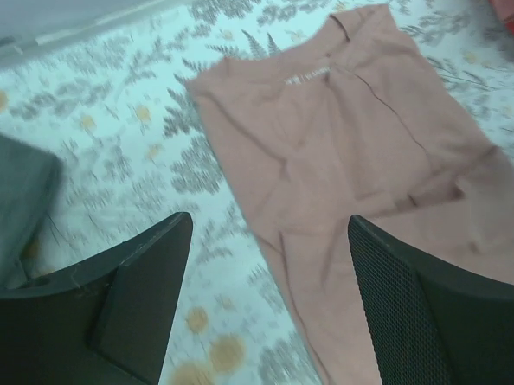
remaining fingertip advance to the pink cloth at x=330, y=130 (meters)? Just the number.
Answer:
0.174
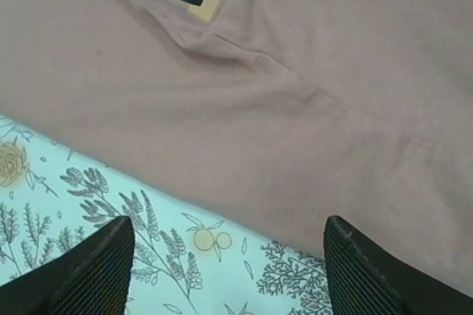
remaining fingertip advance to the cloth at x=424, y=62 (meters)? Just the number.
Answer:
0.116
